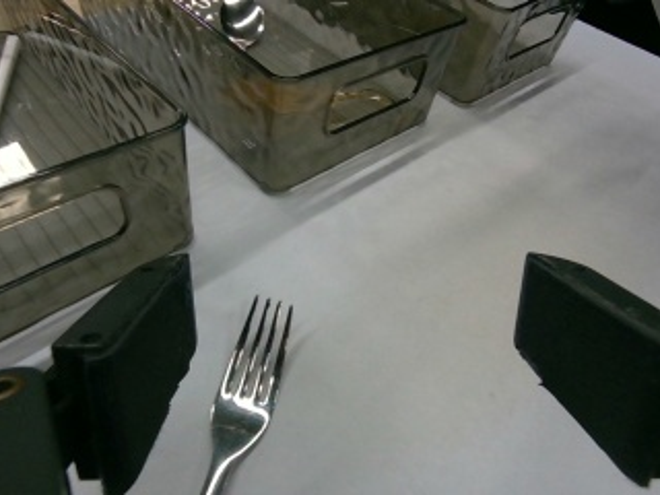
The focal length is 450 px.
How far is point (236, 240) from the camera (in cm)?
24.0
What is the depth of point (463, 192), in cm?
29.0
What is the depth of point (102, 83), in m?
0.23
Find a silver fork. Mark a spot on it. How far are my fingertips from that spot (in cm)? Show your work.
Where the fingertips would meet: pixel (362, 273), depth ≈ 11.2 cm
Silver fork: pixel (250, 392), depth ≈ 18.8 cm
Ahead = object depth - fingertip depth = 18.8 - 11.2 = 7.6 cm
Right of the fingertips ≈ -4.0 cm
Down from the fingertips ≈ 5.5 cm
Straight-line distance = √(ahead² + right² + down²) = √(7.6² + (-4.0)² + 5.5²) = 10.2 cm
